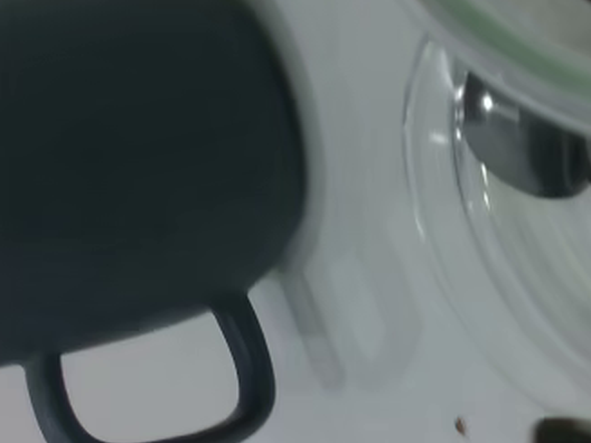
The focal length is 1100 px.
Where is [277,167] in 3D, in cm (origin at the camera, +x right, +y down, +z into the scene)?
(-0.4, -1.3, 26.3)

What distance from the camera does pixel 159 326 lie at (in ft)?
0.91

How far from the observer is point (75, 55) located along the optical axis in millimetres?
244

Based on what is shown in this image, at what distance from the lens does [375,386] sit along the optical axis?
0.28 meters

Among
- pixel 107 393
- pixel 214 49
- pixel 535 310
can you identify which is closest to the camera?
pixel 535 310

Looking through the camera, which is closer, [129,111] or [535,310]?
[535,310]

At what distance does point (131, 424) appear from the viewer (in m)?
0.44

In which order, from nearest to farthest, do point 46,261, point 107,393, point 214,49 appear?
point 46,261 < point 214,49 < point 107,393

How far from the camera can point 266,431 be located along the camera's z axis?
338 millimetres

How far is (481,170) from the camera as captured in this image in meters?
0.22

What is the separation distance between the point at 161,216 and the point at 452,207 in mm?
66

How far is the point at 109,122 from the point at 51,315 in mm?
44

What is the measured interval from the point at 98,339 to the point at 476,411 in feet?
0.29

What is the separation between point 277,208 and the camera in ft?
0.88

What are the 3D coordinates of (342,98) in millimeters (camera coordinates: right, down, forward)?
(11, -28, 252)

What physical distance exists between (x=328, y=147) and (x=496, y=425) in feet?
0.25

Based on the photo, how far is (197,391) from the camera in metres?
0.38

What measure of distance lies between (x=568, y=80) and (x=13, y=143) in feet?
0.55

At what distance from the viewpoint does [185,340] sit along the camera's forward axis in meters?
0.37

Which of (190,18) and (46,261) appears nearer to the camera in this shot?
(46,261)

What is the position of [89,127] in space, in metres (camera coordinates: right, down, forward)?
(-0.044, -0.020, 0.239)

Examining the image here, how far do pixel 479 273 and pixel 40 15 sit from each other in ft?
0.37
